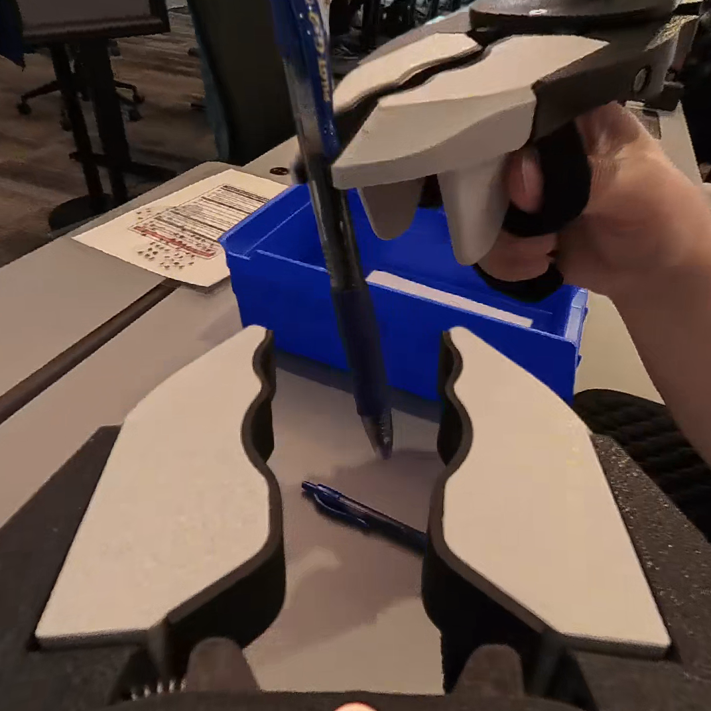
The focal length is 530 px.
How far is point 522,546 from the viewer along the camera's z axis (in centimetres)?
7.2

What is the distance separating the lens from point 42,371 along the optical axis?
444 millimetres

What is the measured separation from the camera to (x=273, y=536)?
2.87 inches

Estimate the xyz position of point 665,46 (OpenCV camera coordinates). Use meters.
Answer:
(0.088, -0.087, 0.151)

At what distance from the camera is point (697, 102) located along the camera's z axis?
1.848m

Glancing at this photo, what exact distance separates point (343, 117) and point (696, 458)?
0.379 metres

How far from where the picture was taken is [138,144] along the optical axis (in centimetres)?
283.8

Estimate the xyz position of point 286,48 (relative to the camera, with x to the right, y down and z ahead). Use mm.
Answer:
(-16, -73, 128)

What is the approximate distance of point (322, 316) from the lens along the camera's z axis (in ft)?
1.418

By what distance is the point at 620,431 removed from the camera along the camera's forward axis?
1.329 ft

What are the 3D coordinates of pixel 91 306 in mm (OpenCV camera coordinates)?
(-253, -47, 518)

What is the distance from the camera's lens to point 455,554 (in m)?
0.071

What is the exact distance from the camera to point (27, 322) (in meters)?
0.492
